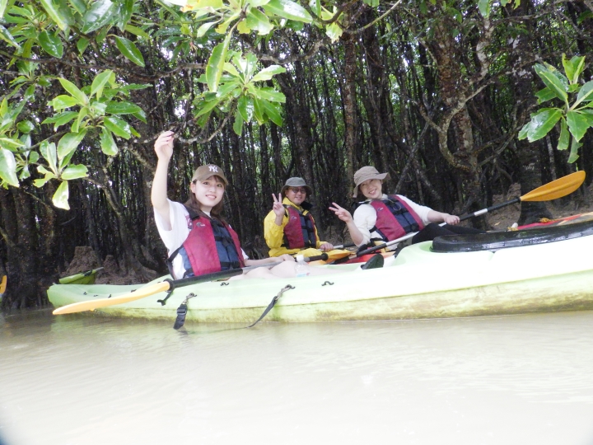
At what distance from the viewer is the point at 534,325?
1721 mm

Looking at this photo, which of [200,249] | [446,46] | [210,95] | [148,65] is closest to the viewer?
[210,95]

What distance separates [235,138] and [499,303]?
4.06m

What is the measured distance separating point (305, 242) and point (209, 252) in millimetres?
1268

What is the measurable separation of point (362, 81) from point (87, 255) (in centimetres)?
475

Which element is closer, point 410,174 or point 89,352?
point 89,352

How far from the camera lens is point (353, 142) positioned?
4238mm

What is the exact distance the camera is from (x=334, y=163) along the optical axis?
6176 millimetres

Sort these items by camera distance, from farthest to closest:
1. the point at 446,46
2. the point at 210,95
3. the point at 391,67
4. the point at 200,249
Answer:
the point at 391,67 > the point at 446,46 > the point at 200,249 > the point at 210,95

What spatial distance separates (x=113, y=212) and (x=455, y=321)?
6320 millimetres

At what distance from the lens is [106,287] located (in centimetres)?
388

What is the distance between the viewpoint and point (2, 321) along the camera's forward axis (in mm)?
4027

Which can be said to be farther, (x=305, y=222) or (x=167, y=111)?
(x=167, y=111)

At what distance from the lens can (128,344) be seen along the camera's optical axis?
2.29m

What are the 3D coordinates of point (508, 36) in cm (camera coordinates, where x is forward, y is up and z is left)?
(375, 143, -164)

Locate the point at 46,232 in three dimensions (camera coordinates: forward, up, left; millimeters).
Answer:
(5199, -110, 2675)

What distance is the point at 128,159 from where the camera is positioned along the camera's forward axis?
6.75 m

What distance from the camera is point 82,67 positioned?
229cm

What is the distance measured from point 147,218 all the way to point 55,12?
3.65m

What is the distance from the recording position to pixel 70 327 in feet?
10.7

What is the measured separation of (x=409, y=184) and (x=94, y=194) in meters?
4.82

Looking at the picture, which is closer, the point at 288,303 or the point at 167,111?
the point at 288,303

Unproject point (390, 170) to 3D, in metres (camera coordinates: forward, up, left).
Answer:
(5.25, 0.56, -1.02)
